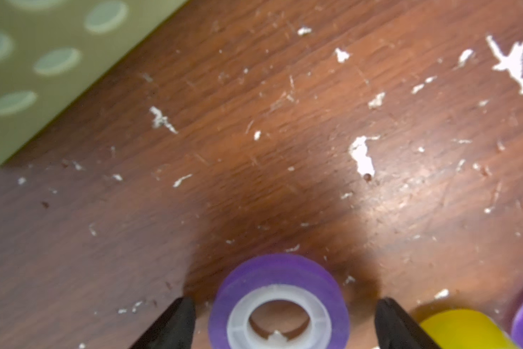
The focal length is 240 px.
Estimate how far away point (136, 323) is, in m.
0.09
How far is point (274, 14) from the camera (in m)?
0.07
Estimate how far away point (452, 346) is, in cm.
9.1
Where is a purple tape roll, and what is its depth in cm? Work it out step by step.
Position in the image: (275, 277)
Edges: (212, 308), (346, 308)
Size in pixels = 346 - 212 = 134 px
Physical size ≈ 4.7 cm
Distance = focal length · physical size / size in pixels = 240 · 4.7 / 134 = 8.4 cm
